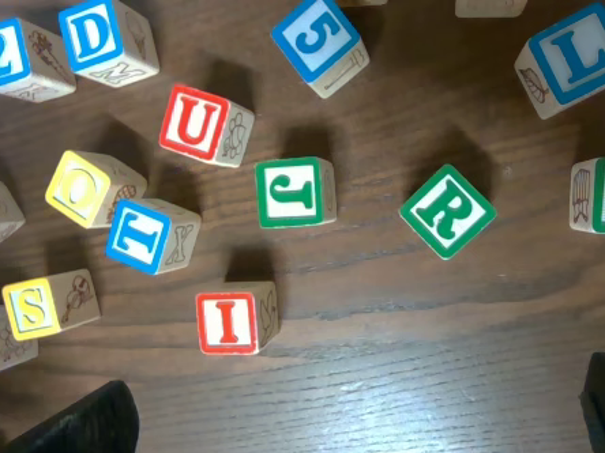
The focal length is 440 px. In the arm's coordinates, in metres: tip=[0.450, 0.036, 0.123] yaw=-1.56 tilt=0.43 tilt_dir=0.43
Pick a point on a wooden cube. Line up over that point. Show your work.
Wooden cube: at (237, 308)
Going straight down, the gripper lands at: (393, 304)
Gap right in the picture ≈ -0.070 m
Gap up in the picture ≈ 0.001 m
Picture right, in the arm's axes = (cos(yaw), sin(yaw)) = (cos(-1.56), sin(-1.56)) = (0.011, -1.000)
Picture up, in the arm's axes = (-sin(yaw), cos(yaw)) = (1.000, 0.011)
Move = gap right × picture right + gap up × picture up = -0.070 × (0.011, -1.000) + 0.001 × (1.000, 0.011) = (0.000, 0.070) m
Target = tip + move = (0.450, 0.036) + (0.000, 0.070) = (0.450, 0.106) m
Distance to move = √(0.000² + 0.070²) = 0.070 m
Lined up before the move (within 0.02 m)? 0.070 ≥ 0.02, so no
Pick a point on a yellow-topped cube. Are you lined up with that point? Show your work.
Yellow-topped cube: at (96, 181)
Going straight down, the gripper lands at: (393, 304)
Gap right in the picture ≈ -0.142 m
Gap up in the picture ≈ 0.061 m
Picture right, in the arm's axes = (cos(yaw), sin(yaw)) = (cos(-1.56), sin(-1.56)) = (0.011, -1.000)
Picture up, in the arm's axes = (-sin(yaw), cos(yaw)) = (1.000, 0.011)
Move = gap right × picture right + gap up × picture up = -0.142 × (0.011, -1.000) + 0.061 × (1.000, 0.011) = (0.059, 0.143) m
Target = tip + move = (0.450, 0.036) + (0.059, 0.143) = (0.509, 0.179) m
Distance to move = √(0.059² + 0.143²) = 0.155 m
Lined up (within 0.02 m)? 0.155 ≥ 0.02, so no
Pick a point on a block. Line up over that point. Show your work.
Block: at (574, 59)
Going straight down, the gripper lands at: (393, 304)
Gap right in the picture ≈ 0.072 m
Gap up in the picture ≈ 0.105 m
Picture right, in the arm's axes = (cos(yaw), sin(yaw)) = (cos(-1.56), sin(-1.56)) = (0.011, -1.000)
Picture up, in the arm's axes = (-sin(yaw), cos(yaw)) = (1.000, 0.011)
Move = gap right × picture right + gap up × picture up = 0.072 × (0.011, -1.000) + 0.105 × (1.000, 0.011) = (0.106, -0.071) m
Target = tip + move = (0.450, 0.036) + (0.106, -0.071) = (0.556, -0.035) m
Distance to move = √(0.106² + (-0.071)²) = 0.128 m
Lined up before the move (within 0.02 m)? 0.128 ≥ 0.02, so no
